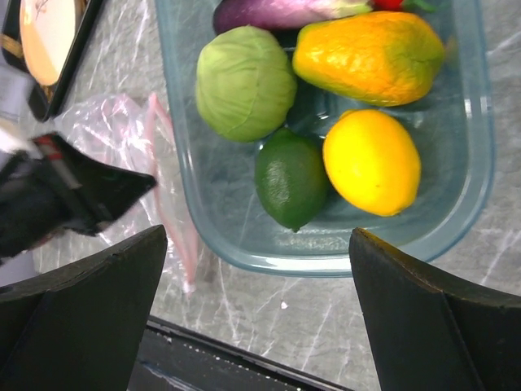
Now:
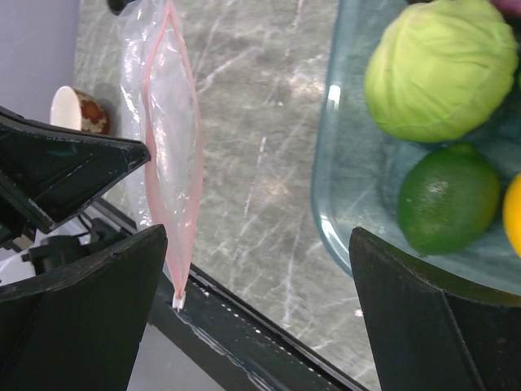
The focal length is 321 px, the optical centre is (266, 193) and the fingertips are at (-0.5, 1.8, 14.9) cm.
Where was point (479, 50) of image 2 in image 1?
[246, 59]
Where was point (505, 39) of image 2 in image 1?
[264, 46]
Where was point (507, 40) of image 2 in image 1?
[267, 46]
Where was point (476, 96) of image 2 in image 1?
[259, 91]
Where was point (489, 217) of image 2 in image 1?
[319, 180]
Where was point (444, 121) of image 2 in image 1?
[249, 116]
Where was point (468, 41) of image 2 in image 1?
[237, 55]
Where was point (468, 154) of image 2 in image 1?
[284, 135]
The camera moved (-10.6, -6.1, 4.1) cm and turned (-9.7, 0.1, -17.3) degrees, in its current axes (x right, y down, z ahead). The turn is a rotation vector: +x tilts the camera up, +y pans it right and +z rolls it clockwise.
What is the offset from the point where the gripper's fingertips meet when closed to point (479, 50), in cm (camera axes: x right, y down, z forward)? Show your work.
Same point in image 1: (246, 59)
Lens distortion: small
Without the rotation = (246, 59) rotated by (9.7, -0.1, 17.3) degrees = (297, -10)
Parallax in x = 297 - 479 = -182 px
Pixels from centre = 297 - 266 = 31 px
Depth = (focal length · move right - pixels from centre · move ahead) / parallax = (321 · (-10.6) - 31 · 4.1) / (-182) = (-3402.6 - 127.1) / (-182) = -3529.7 / (-182) = 19.4 cm
Right of the camera ≈ 13.0 cm
Down from the camera ≈ -8.8 cm
From the fingertips = (right, down, depth) - fingertips = (13.0, -8.8, 19.4) - (-0.5, 1.8, 14.9) = (13.5, -10.6, 4.5) cm
Between the fingers? no
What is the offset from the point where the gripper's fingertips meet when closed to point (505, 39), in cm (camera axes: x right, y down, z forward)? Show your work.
Same point in image 1: (264, 46)
Lens distortion: small
Without the rotation = (264, 46) rotated by (9.7, -0.1, 17.3) degrees = (320, -18)
Parallax in x = 320 - 505 = -185 px
Pixels from centre = 320 - 266 = 54 px
Depth = (focal length · move right - pixels from centre · move ahead) / parallax = (321 · (-10.6) - 54 · 4.1) / (-185) = (-3402.6 - 221.4) / (-185) = -3624 / (-185) = 19.6 cm
Right of the camera ≈ 14.8 cm
Down from the camera ≈ -9.6 cm
From the fingertips = (right, down, depth) - fingertips = (14.8, -9.6, 19.6) - (-0.5, 1.8, 14.9) = (15.3, -11.4, 4.7) cm
Between the fingers? no
